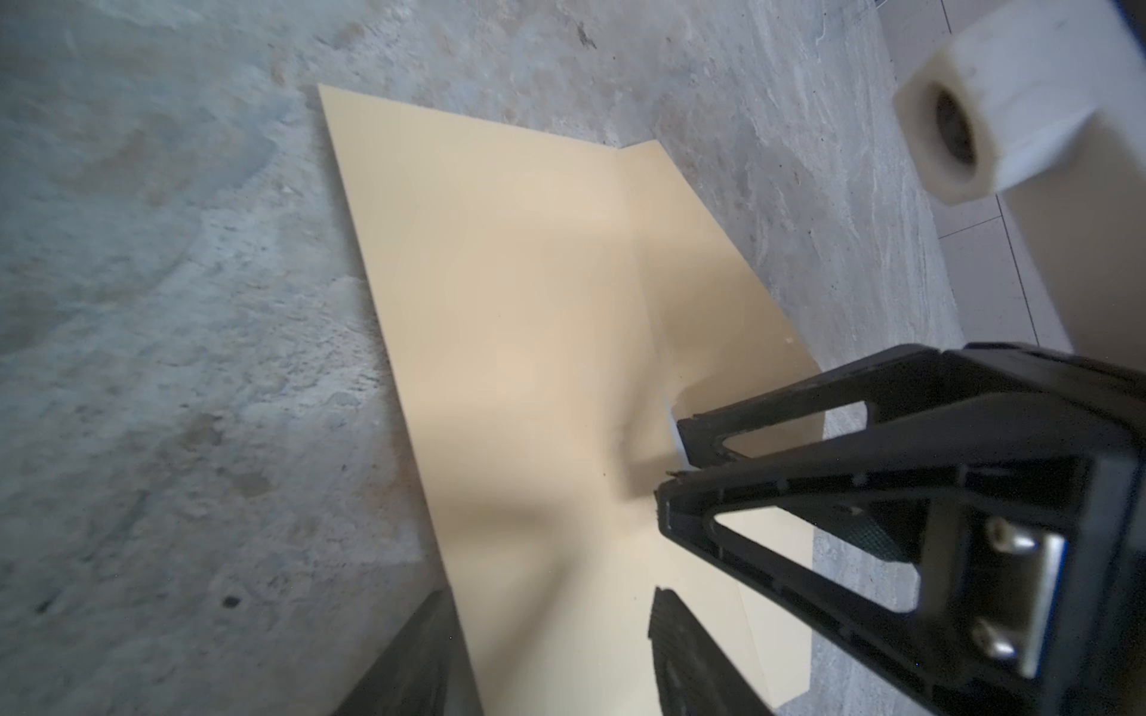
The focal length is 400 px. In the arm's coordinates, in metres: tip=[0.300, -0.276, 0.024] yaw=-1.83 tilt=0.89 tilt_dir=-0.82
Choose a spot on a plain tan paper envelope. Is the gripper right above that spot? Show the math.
Plain tan paper envelope: at (575, 306)
Where the gripper would land: (516, 597)
Offset right in the image ~ 0.018 m
Offset up in the image ~ 0.082 m
Image right, in the arm's axes = (cos(yaw), sin(yaw)) = (cos(-1.83), sin(-1.83)) = (-0.256, -0.967)
Image up, in the arm's axes = (-sin(yaw), cos(yaw)) = (0.967, -0.256)
Move = offset right * image right + offset up * image up = 0.018 * (-0.256, -0.967) + 0.082 * (0.967, -0.256) = (0.075, -0.038) m
Target = tip + move = (0.300, -0.276) + (0.075, -0.038) = (0.375, -0.314) m
Length of the move = sqrt(0.075**2 + (-0.038)**2) = 0.084 m
Lined up (within 0.02 m)? 0.084 >= 0.02, so no
